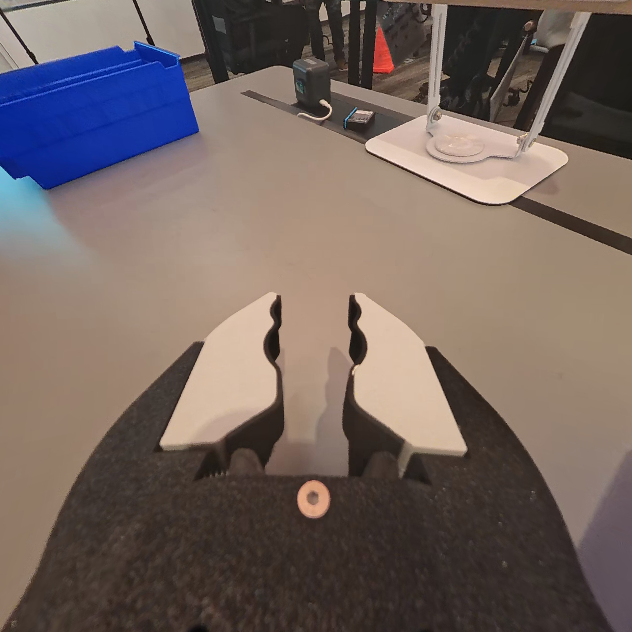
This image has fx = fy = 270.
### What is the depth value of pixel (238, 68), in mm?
1959 mm

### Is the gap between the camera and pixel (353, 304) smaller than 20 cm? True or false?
true

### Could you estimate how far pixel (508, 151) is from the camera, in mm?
348 mm

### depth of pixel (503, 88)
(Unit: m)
1.141 m

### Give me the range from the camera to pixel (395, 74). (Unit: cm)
289.1 cm

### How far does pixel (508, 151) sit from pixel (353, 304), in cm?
39.1 cm

